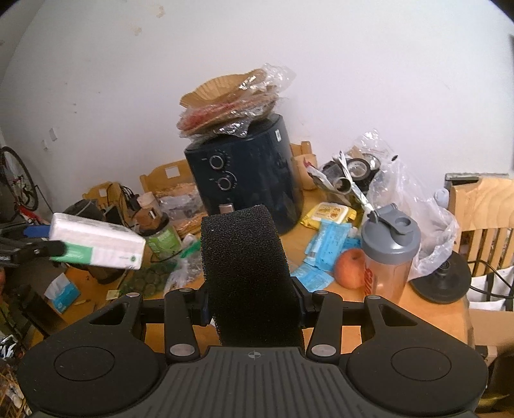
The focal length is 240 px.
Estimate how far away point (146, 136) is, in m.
0.948
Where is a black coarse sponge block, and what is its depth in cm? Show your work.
Location: (254, 302)
Edges: (208, 292), (289, 275)
Span in pixels = √((289 − 208)² + (292 − 275)²) = 83 px
Physical span ≈ 4.1 cm
Distance from the camera = focal length × physical span ÷ span in pixels = 240 × 4.1 ÷ 83 = 11.9 cm
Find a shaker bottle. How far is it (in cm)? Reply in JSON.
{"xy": [391, 235], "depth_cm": 26.7}
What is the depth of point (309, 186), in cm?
75.4
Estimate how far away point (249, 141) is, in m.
0.471
